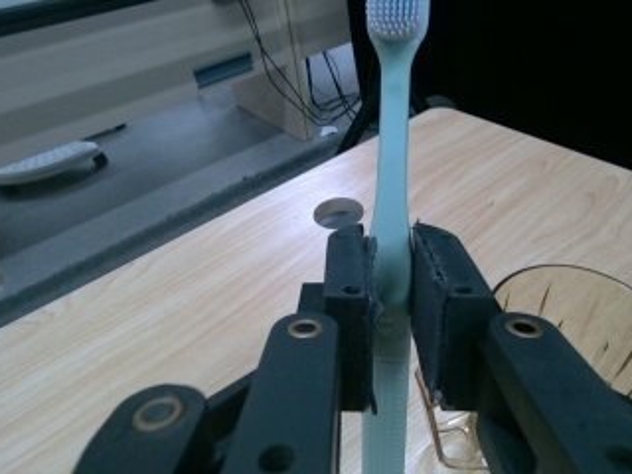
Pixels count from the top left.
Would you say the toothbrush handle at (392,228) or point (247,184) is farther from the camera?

Point (247,184) is further.

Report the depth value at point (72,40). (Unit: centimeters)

Roughly 115.0 cm.

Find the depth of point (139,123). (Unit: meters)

The camera is 2.044 m from point (139,123).

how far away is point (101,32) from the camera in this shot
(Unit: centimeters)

Roughly 117.5 cm.

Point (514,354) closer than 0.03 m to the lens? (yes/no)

no

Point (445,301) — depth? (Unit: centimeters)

About 7.5 cm.

